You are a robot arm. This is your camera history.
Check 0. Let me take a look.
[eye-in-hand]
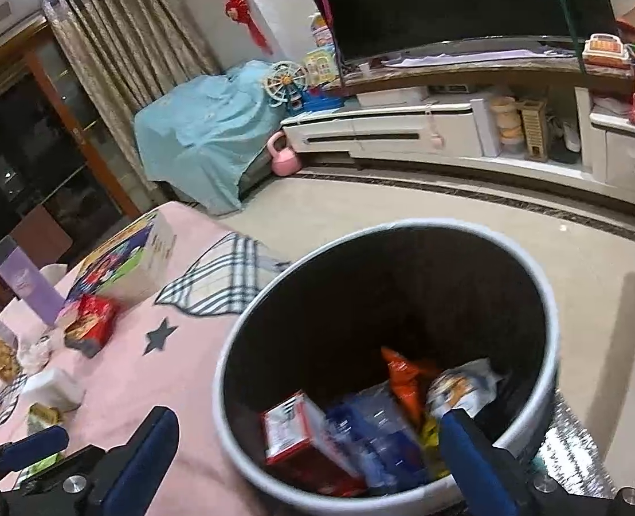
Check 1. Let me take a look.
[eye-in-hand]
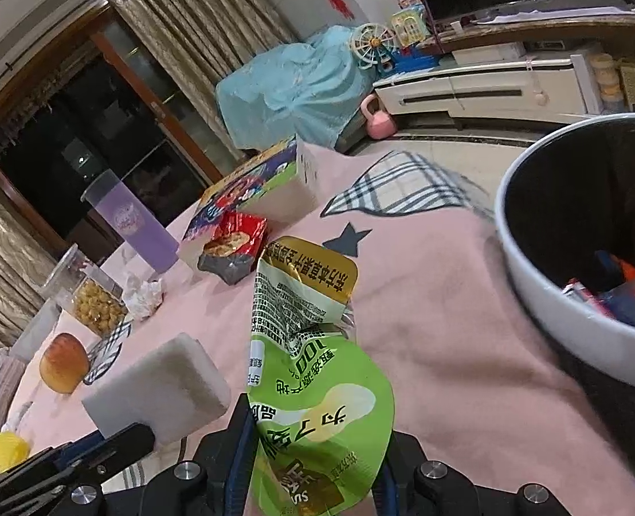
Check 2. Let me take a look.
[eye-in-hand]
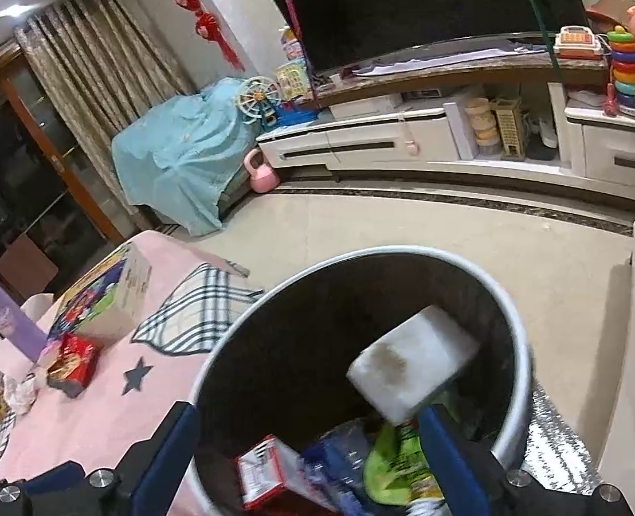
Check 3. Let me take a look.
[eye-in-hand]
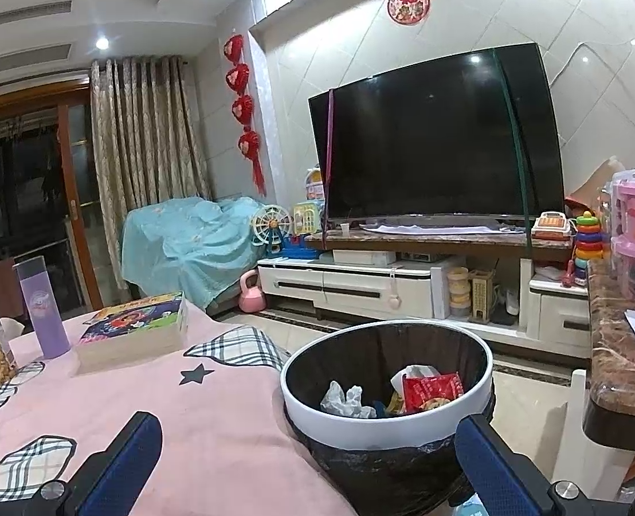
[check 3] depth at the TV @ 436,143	137.7 centimeters
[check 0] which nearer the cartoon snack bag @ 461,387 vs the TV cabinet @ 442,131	the cartoon snack bag
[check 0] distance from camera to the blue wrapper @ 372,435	21.3 centimeters
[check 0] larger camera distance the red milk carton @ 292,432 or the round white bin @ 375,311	the round white bin
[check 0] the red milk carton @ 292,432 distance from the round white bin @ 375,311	12.7 centimeters
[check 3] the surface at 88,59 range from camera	209.8 centimeters
